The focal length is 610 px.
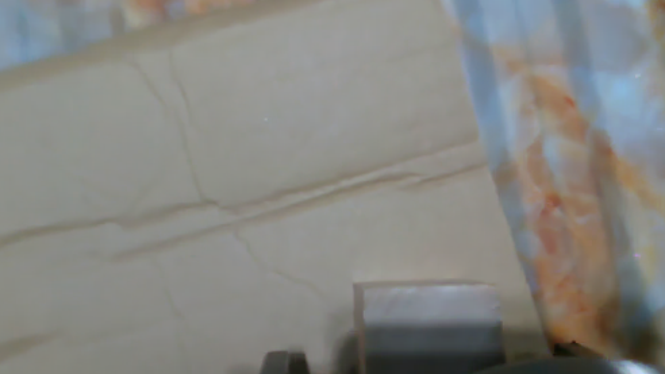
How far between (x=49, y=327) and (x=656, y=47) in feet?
0.98

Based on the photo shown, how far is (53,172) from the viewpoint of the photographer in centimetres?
26.2

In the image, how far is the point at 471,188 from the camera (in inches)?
10.64

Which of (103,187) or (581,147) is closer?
(103,187)

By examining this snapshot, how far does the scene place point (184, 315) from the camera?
0.843 feet

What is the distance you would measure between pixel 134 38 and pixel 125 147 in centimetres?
5.1

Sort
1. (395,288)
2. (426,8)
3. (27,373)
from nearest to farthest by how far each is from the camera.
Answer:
(395,288) → (27,373) → (426,8)

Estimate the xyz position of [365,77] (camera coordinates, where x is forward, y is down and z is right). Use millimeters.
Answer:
(274, -49, 15)

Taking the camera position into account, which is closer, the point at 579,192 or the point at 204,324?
the point at 204,324

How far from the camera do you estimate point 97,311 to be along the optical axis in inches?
10.06

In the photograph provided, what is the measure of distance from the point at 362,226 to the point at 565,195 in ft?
0.31

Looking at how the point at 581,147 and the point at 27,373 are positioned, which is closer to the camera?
the point at 27,373

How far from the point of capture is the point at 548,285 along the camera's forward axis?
0.896 ft

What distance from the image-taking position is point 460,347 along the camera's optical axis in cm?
21.0

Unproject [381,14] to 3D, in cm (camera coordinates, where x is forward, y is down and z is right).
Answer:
(27.9, -7.7, 2.2)

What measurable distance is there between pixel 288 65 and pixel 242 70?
0.81 inches

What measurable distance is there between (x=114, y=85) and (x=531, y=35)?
191 mm

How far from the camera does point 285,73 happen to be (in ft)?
0.90

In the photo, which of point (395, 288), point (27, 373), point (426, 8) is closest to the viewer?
point (395, 288)

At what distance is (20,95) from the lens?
267 mm

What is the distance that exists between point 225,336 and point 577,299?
156 millimetres

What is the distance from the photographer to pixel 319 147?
0.882 ft

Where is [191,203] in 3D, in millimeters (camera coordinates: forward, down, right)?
(263, 7, -61)
